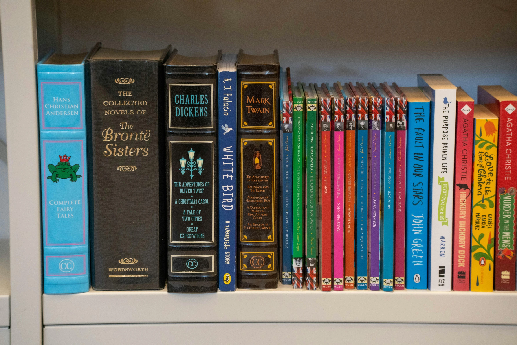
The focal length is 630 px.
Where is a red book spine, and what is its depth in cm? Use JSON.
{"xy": [326, 196], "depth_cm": 64.8}
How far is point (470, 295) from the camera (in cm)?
65.0
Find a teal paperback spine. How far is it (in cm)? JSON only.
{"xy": [63, 175], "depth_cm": 62.7}
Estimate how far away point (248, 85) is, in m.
0.63
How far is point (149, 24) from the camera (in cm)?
77.3
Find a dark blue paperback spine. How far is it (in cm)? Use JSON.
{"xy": [227, 172], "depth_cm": 63.7}
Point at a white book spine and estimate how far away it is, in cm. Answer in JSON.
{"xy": [441, 189], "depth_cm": 64.2}
